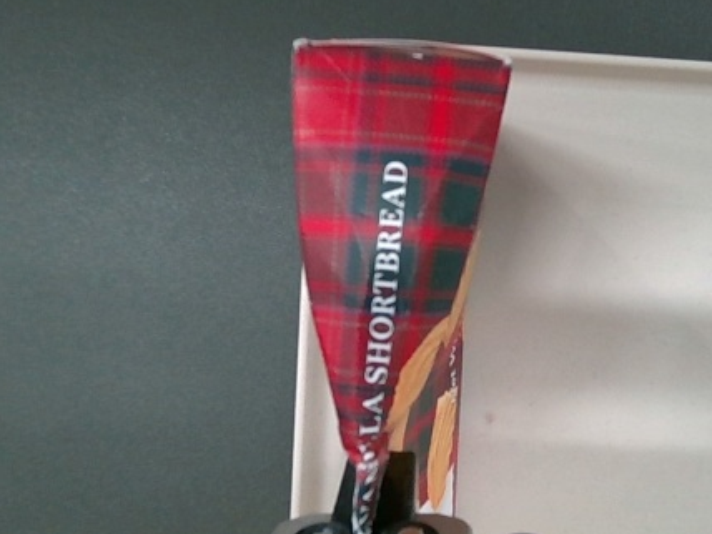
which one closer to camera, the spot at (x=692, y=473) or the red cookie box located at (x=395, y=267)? The red cookie box located at (x=395, y=267).
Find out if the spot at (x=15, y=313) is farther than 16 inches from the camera No.
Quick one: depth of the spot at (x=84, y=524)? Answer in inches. Roughly 10.0 inches.
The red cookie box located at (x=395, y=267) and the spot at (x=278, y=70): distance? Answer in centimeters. Roughly 14.2 centimeters.
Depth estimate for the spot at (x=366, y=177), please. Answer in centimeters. Roughly 11.8 centimeters.
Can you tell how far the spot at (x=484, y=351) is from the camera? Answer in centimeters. Roughly 23.1 centimeters.
